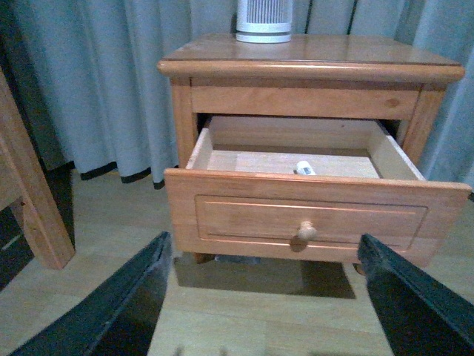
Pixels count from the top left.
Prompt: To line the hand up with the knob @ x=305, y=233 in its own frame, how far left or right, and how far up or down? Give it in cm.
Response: right by 8.5cm; down by 19.1cm

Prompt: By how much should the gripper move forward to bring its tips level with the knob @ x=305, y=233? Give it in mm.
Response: 235mm

